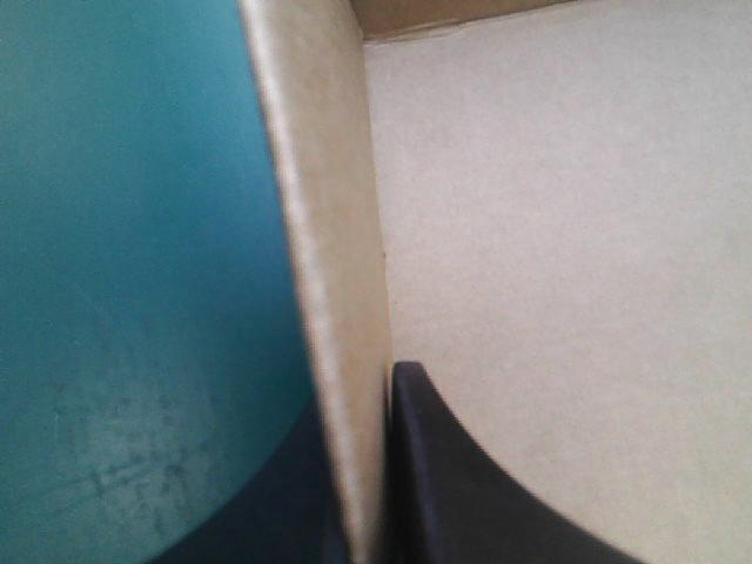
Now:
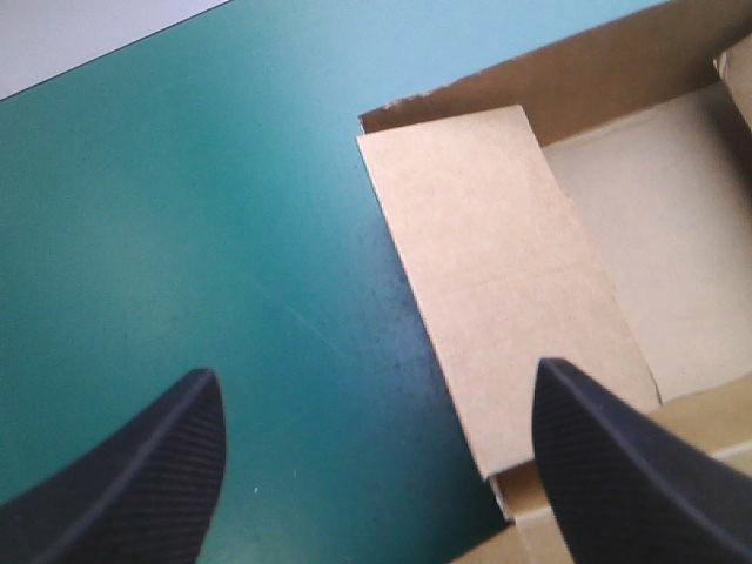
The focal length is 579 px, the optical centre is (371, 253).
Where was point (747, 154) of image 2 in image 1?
out of view
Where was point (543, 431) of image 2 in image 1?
on the gripper
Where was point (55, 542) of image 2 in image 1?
on the gripper
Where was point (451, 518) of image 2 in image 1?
out of view
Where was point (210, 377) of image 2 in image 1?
on the gripper
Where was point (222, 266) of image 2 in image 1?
out of view
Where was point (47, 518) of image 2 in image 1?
on the gripper
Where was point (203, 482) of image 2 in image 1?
on the gripper
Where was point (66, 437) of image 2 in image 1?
out of view
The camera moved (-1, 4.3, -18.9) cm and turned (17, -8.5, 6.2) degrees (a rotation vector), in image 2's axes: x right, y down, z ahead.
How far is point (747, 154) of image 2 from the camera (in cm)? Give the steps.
Same point in image 1: out of view, so can't triangulate
Depth ≈ 35.6 cm
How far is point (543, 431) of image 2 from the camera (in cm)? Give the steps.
Same point in image 1: it moves with the camera, so can't triangulate
Depth ≈ 11.2 cm
